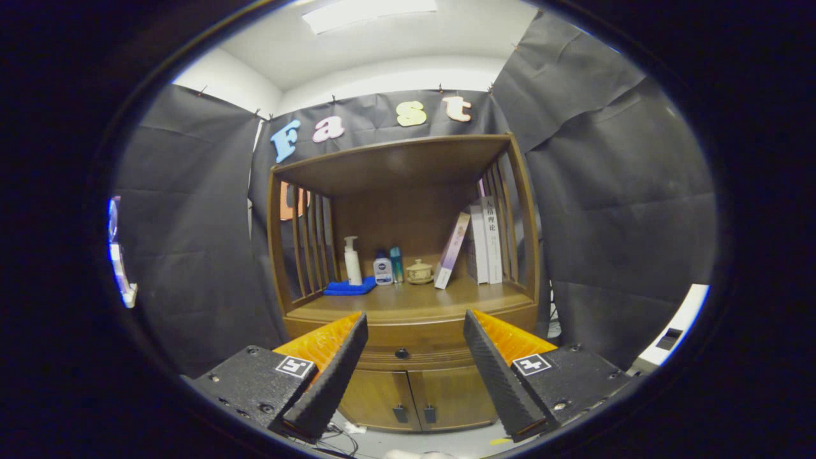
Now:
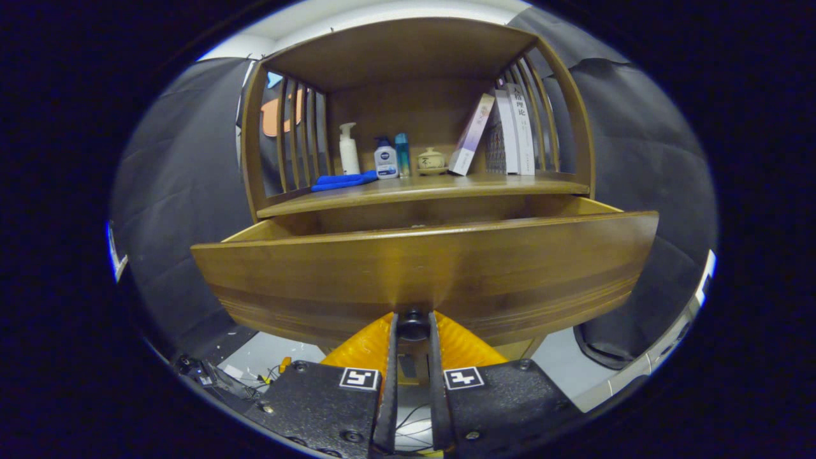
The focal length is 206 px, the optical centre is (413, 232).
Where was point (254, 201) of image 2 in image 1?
[282, 303]
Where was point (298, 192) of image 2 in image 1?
[314, 296]
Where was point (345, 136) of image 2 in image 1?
[349, 248]
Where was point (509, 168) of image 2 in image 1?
[480, 280]
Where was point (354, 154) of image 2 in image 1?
[356, 265]
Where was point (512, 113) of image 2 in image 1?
[484, 229]
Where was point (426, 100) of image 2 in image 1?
[416, 212]
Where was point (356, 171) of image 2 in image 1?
[358, 280]
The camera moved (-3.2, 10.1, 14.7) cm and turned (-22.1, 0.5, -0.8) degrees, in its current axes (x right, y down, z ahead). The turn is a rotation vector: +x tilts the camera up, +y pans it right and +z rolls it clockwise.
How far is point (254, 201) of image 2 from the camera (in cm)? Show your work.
Match in image 1: (282, 303)
Lens distortion: too large to triangulate
Depth by eye ≈ 25.5 cm
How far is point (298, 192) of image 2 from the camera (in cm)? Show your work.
Match in image 1: (314, 296)
Lens distortion: too large to triangulate
Depth by eye ≈ 38.7 cm
